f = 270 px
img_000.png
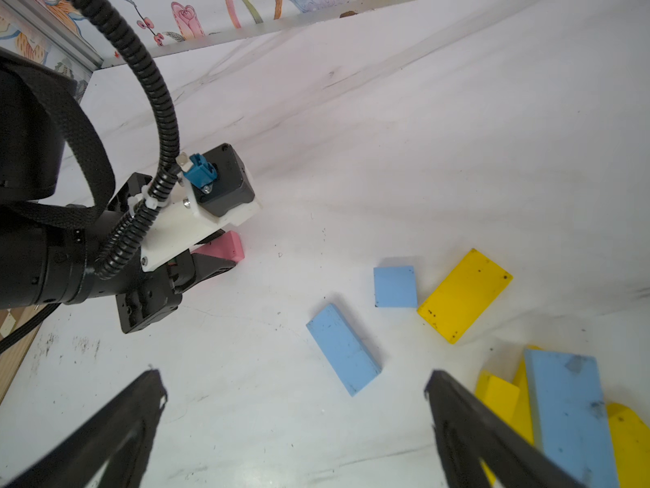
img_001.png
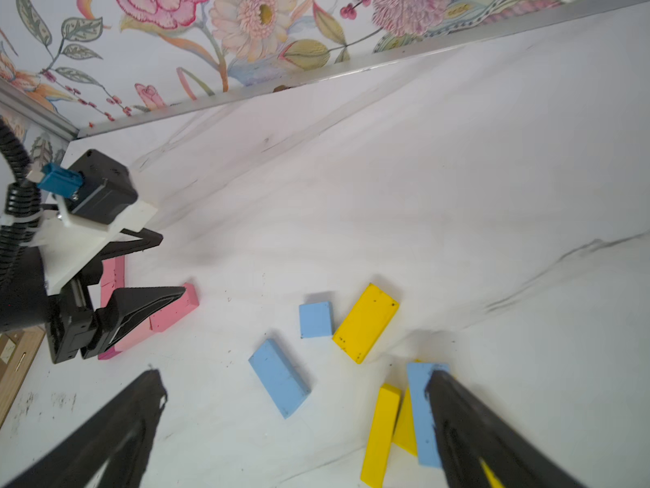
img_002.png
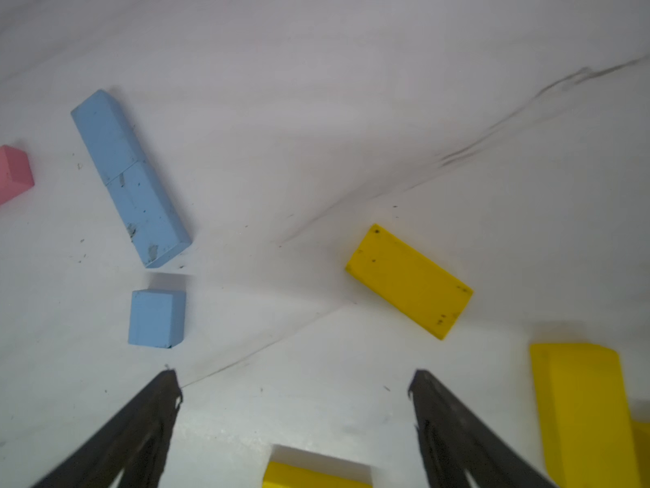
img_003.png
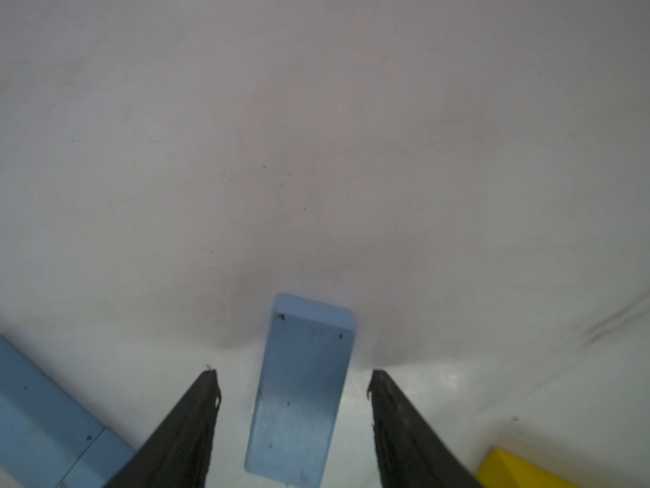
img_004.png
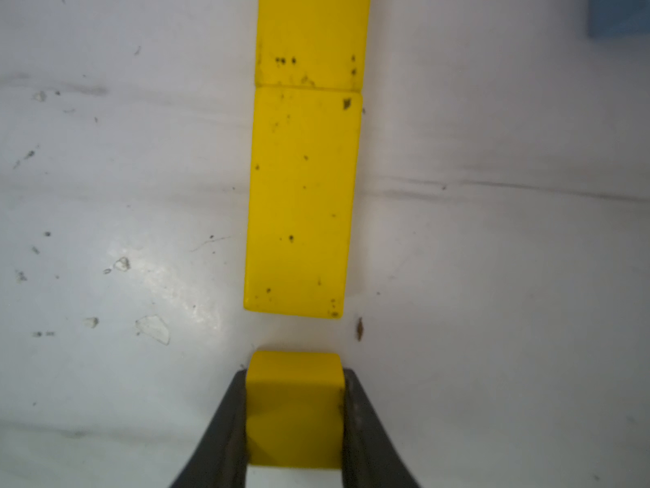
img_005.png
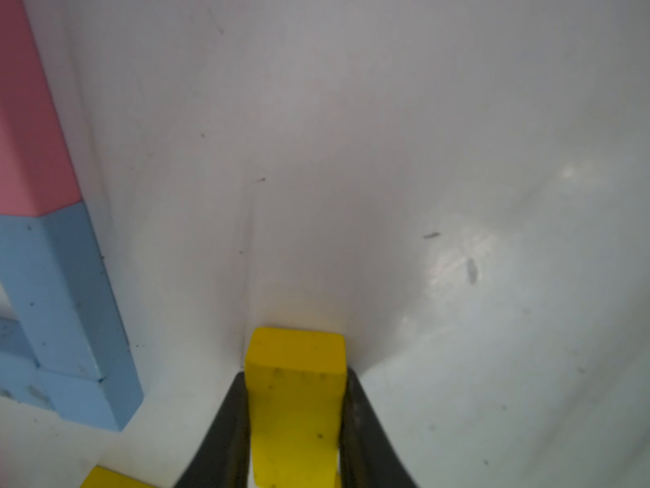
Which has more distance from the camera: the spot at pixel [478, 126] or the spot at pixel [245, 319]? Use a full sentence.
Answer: Of the spot at pixel [245, 319] and the spot at pixel [478, 126], the one farther from the camera is the spot at pixel [245, 319].
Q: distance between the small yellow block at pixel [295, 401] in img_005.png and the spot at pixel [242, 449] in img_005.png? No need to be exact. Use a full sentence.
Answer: As the crow flies, the small yellow block at pixel [295, 401] in img_005.png to the spot at pixel [242, 449] in img_005.png is 0.02 m.
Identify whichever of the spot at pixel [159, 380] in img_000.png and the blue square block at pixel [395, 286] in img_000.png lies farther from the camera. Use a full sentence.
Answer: Depth comparison of the spot at pixel [159, 380] in img_000.png and the blue square block at pixel [395, 286] in img_000.png: the farther is the blue square block at pixel [395, 286] in img_000.png.
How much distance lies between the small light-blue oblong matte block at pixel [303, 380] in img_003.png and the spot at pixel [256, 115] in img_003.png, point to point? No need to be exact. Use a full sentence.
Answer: The spot at pixel [256, 115] in img_003.png lies at a distance from the small light-blue oblong matte block at pixel [303, 380] in img_003.png of about 0.09 m.
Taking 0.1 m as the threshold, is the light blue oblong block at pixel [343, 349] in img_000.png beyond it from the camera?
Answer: yes
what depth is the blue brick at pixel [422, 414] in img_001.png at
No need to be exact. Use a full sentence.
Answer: The distance from the camera to the blue brick at pixel [422, 414] in img_001.png comes out to 0.21 m.
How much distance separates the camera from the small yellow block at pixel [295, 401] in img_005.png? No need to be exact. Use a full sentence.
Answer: The small yellow block at pixel [295, 401] in img_005.png has a depth from the camera of 0.08 m.
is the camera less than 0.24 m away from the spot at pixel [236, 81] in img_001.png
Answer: no
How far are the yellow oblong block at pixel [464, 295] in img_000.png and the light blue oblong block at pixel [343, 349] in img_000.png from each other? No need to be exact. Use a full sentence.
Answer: Going straight from the yellow oblong block at pixel [464, 295] in img_000.png to the light blue oblong block at pixel [343, 349] in img_000.png covers 0.10 m.
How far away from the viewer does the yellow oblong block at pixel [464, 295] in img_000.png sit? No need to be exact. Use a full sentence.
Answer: The yellow oblong block at pixel [464, 295] in img_000.png sits 0.21 m from the camera.
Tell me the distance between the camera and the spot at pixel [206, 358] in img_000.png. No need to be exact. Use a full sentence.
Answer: The spot at pixel [206, 358] in img_000.png sits 0.26 m from the camera.
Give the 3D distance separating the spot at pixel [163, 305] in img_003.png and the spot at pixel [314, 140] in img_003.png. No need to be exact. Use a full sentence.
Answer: As the crow flies, the spot at pixel [163, 305] in img_003.png to the spot at pixel [314, 140] in img_003.png is 0.08 m.
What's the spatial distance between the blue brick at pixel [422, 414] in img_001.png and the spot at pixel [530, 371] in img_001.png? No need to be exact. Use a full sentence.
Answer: The distance separating the blue brick at pixel [422, 414] in img_001.png and the spot at pixel [530, 371] in img_001.png is roughly 0.09 m.
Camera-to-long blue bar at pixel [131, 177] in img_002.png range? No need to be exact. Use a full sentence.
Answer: The long blue bar at pixel [131, 177] in img_002.png appears at a camera distance of 0.16 m.
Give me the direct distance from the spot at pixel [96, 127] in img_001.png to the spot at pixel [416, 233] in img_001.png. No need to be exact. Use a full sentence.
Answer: Going straight from the spot at pixel [96, 127] in img_001.png to the spot at pixel [416, 233] in img_001.png covers 0.68 m.
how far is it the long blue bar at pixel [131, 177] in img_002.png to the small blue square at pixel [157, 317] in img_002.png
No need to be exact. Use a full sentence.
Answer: A string stretched from the long blue bar at pixel [131, 177] in img_002.png to the small blue square at pixel [157, 317] in img_002.png would measure 0.09 m.
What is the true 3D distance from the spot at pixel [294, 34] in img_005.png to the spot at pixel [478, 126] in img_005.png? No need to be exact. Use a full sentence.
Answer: distance from the spot at pixel [294, 34] in img_005.png to the spot at pixel [478, 126] in img_005.png is roughly 0.05 m
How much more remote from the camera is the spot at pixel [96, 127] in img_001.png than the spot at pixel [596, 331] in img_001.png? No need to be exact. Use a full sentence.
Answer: The spot at pixel [96, 127] in img_001.png is farther from the camera than the spot at pixel [596, 331] in img_001.png by 0.31 m.
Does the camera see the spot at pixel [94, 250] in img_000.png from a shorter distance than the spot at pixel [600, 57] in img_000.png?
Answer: yes
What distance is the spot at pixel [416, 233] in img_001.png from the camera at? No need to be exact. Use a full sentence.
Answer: The spot at pixel [416, 233] in img_001.png lies at roughly 0.28 m from the camera.
